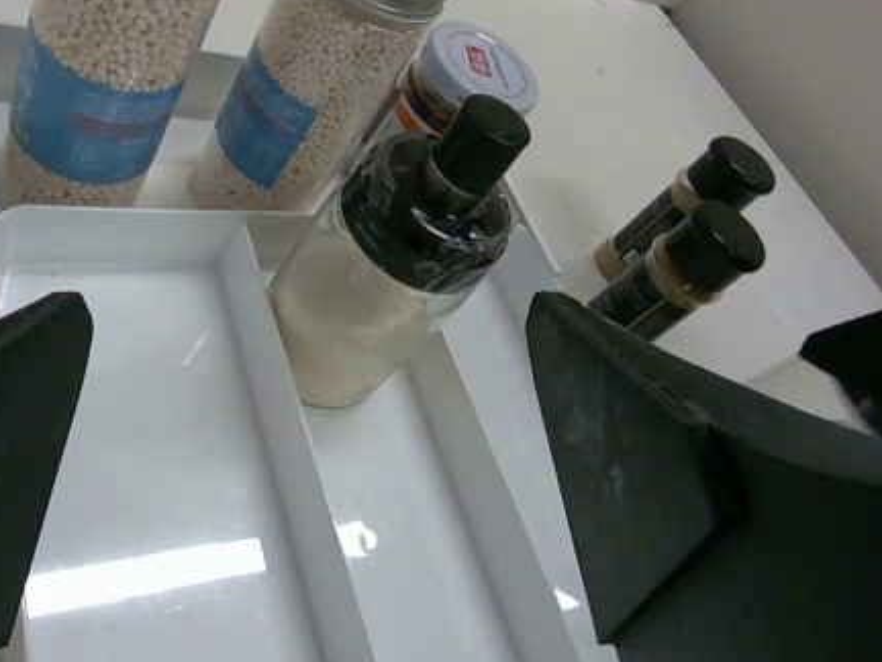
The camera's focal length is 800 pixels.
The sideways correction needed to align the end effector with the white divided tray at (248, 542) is 1.0 in left.
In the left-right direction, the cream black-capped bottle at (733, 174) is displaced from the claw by 8.6 in right.
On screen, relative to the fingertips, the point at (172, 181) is higher.
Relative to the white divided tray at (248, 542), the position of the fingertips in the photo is higher.
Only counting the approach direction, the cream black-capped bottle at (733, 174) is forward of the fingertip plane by 8.0 in.
